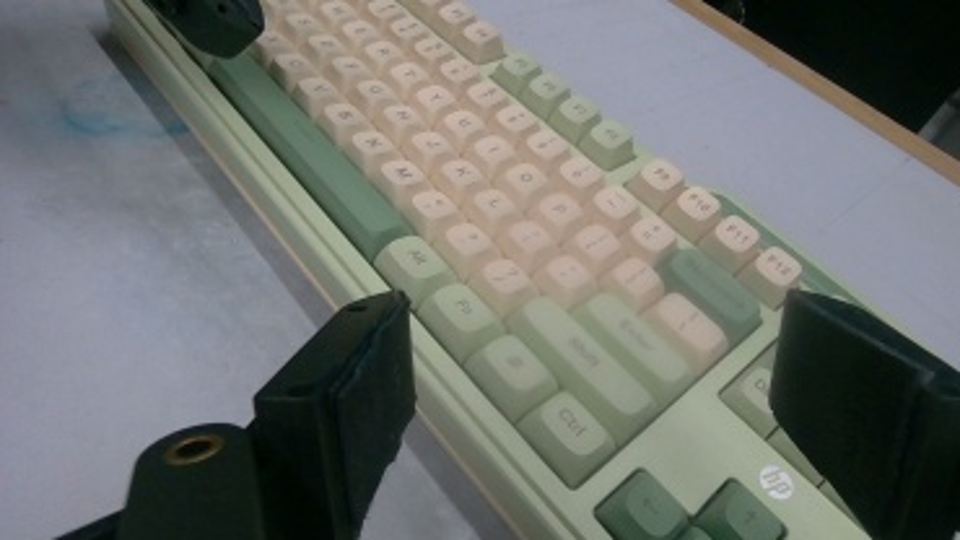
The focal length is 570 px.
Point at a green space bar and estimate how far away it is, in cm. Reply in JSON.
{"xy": [364, 216], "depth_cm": 18.2}
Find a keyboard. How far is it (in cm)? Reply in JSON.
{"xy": [444, 180], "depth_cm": 20.2}
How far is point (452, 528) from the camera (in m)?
0.154
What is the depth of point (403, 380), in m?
0.095
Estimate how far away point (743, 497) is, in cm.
15.0
